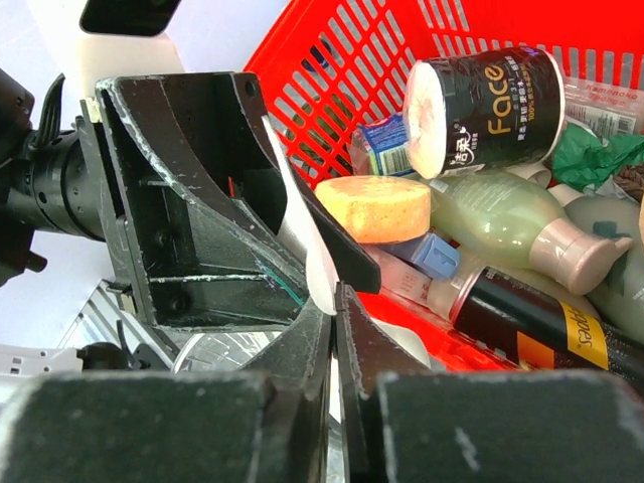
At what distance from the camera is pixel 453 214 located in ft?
1.291

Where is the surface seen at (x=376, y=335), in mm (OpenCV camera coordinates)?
(12, 21, 96)

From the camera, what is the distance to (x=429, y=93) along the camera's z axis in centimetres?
34.2

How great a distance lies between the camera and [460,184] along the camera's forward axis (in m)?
0.396

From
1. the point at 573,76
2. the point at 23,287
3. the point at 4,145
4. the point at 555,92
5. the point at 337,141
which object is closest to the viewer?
the point at 4,145

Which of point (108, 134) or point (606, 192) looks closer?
point (108, 134)

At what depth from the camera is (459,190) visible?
1.293 feet

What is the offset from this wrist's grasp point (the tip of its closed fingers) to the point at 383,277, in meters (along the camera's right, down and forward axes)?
(0.051, 0.013, 0.229)

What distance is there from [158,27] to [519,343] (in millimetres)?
285

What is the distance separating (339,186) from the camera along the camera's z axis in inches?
15.75

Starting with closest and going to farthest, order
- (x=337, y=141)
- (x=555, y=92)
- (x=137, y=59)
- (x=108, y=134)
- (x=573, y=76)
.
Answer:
(x=108, y=134), (x=137, y=59), (x=555, y=92), (x=573, y=76), (x=337, y=141)

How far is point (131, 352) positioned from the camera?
0.709m

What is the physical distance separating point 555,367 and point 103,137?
29.5cm

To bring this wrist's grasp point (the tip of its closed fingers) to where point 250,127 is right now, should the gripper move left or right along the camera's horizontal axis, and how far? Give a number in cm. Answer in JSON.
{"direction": "left", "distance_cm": 3.6}

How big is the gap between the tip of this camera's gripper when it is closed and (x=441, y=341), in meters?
0.088

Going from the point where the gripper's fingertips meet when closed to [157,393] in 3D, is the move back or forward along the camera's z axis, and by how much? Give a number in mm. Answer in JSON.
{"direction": "back", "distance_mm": 115}

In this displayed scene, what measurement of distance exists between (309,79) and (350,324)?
0.364m

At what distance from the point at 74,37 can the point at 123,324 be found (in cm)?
67.2

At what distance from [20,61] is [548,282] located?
29.27 inches

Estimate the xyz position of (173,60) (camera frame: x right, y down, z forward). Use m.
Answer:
(-0.065, -0.080, 0.194)

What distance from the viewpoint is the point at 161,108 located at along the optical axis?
0.160 m

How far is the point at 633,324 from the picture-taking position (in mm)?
318

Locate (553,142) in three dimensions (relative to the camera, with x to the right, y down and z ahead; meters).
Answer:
(0.195, -0.083, 0.355)

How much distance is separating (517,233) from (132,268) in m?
0.292

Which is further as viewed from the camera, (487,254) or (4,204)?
(487,254)

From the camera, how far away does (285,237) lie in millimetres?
167

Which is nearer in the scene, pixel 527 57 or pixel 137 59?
pixel 137 59
